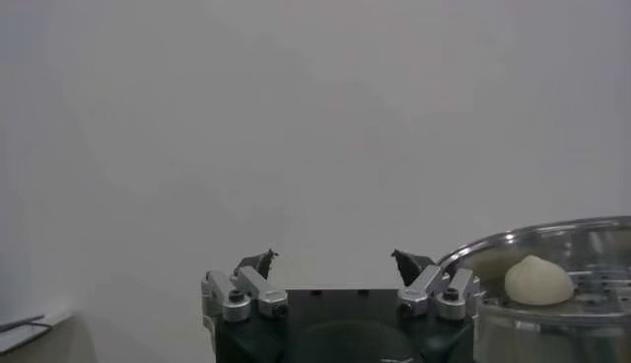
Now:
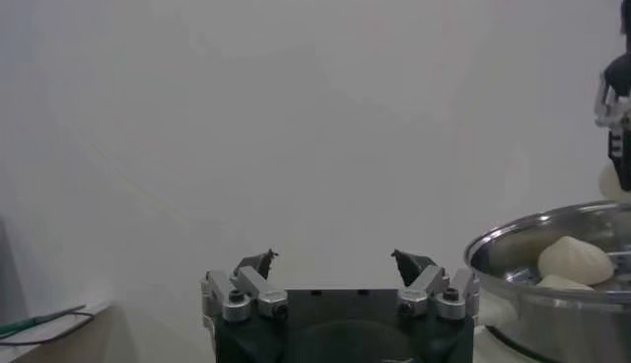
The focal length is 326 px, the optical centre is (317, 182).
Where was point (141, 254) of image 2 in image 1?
[108, 261]
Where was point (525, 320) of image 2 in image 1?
[488, 340]
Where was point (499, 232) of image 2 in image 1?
[467, 250]
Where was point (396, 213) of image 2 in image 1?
[371, 227]
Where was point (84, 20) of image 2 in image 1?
[58, 18]
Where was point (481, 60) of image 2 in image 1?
[457, 80]
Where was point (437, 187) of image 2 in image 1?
[411, 202]
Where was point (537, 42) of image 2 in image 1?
[510, 66]
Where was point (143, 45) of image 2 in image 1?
[120, 48]
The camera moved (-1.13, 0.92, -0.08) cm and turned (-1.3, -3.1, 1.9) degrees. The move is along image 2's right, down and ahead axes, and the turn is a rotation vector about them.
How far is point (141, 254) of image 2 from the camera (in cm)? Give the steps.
Match in image 1: (108, 261)
Lens distortion: small
Corrected for the turn = (108, 261) rotated by (1.3, 3.1, -1.9) degrees = (136, 257)
Disparity in x = 136 - 141 = -5 px, too small to triangulate
Estimated depth: about 67.4 cm
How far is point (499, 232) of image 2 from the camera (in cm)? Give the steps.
Match in image 1: (467, 250)
Lens distortion: small
Corrected for the turn = (467, 250) rotated by (1.3, 3.1, -1.9) degrees = (490, 239)
Disparity in x = 490 - 499 = -9 px, too small to triangulate
Estimated depth: about 45.7 cm
